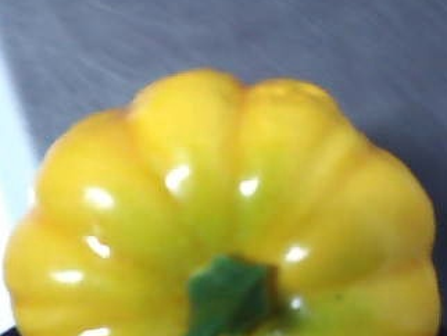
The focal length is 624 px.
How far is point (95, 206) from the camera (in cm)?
9.9
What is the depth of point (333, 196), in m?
0.098
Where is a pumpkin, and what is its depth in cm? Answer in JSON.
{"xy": [226, 289], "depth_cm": 9.3}
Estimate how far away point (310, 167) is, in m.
0.099
